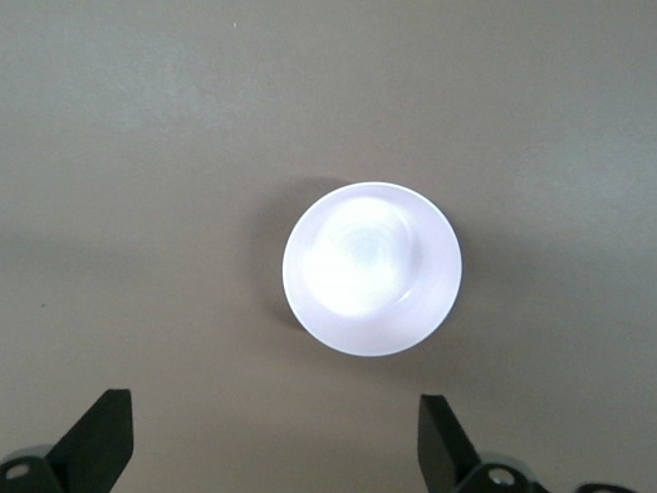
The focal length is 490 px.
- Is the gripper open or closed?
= It's open, with its two fingers spread well apart.
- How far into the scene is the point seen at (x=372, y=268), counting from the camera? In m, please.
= 0.367
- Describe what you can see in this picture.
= A round white bowl sits on a plain, greyish-beige surface, with soft shadows around it. Two dark gripper fingers reach in from the bottom corners. Nothing else is on the surface apart from a few tiny specks.
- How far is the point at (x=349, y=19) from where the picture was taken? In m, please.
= 0.344
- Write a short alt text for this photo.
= A robot gripper's view of a single pale bowl on a plain surface.
